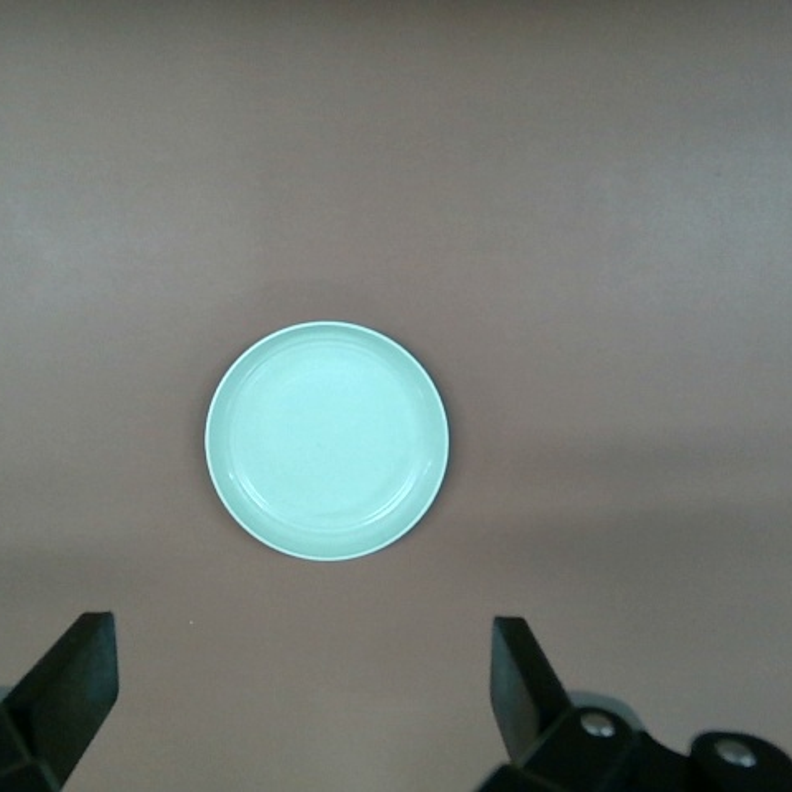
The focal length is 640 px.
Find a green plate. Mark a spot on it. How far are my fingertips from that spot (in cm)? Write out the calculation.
Where the fingertips would meet: at (310, 631), depth ≈ 16.4 cm
Green plate: at (327, 441), depth ≈ 54.1 cm
Ahead = object depth − fingertip depth = 54.1 − 16.4 = 37.7 cm
Right of the fingertips ≈ -1.0 cm
Down from the fingertips ≈ -2.4 cm
Total distance = √(ahead² + right² + down²) = √(37.7² + (-1.0)² + (-2.4)²) = 37.8 cm
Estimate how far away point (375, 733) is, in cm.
58.0
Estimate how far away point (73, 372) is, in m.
0.541
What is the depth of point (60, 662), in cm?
12.5
